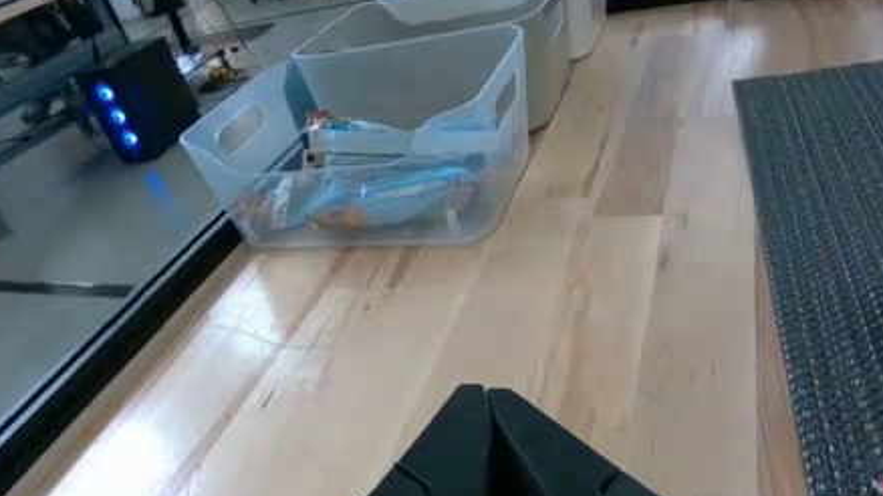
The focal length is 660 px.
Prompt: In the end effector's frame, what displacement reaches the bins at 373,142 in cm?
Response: left: 4.7; up: 1.8; forward: 27.9

